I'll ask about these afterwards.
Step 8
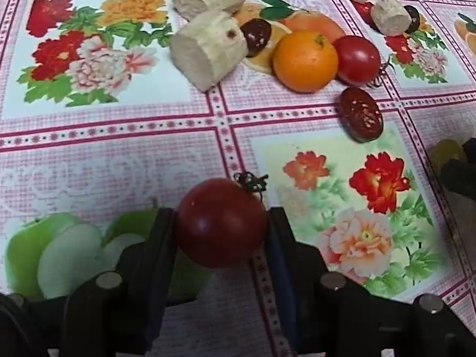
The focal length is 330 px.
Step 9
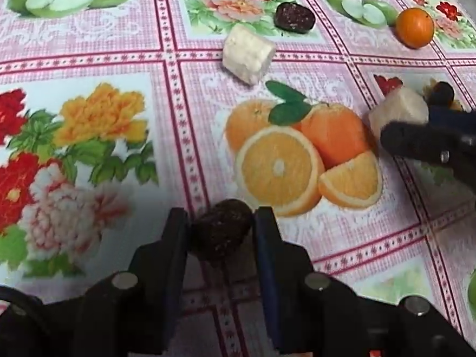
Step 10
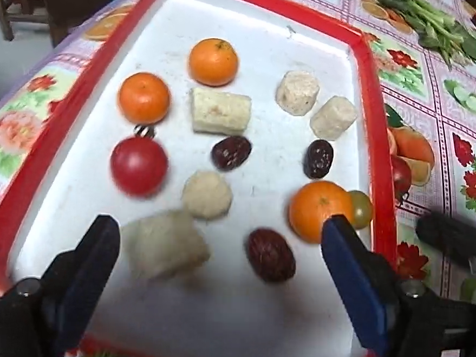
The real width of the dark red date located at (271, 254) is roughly one inch.
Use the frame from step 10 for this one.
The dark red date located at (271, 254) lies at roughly six inches from the camera.
